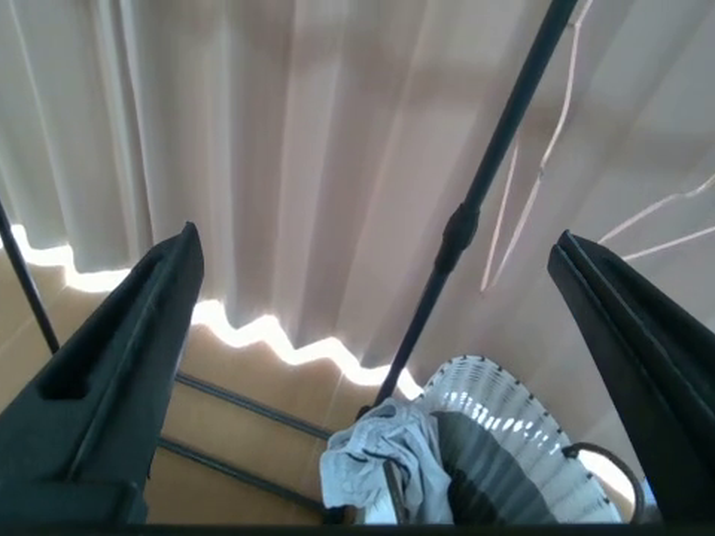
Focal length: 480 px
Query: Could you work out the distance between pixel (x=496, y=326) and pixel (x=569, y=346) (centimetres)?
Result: 17.0 cm
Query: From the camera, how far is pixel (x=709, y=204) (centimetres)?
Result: 78.4 cm
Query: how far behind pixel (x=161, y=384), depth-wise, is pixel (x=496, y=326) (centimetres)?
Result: 93.4 cm
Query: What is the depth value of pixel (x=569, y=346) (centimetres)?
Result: 108.4 cm
